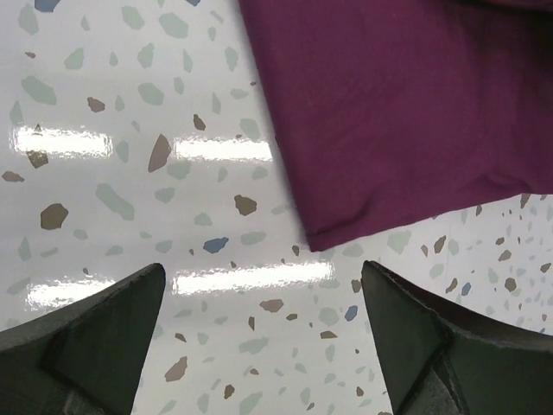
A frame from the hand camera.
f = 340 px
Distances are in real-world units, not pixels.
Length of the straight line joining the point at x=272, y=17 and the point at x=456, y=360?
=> Looks like 25.1 cm.
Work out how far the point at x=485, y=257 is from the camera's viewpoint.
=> I'd say 37.0 cm.
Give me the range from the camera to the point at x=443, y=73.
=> Around 31.0 cm.
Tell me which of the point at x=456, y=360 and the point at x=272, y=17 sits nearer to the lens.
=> It looks like the point at x=456, y=360 is nearer.
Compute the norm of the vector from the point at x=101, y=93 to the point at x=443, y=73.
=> ~28.8 cm
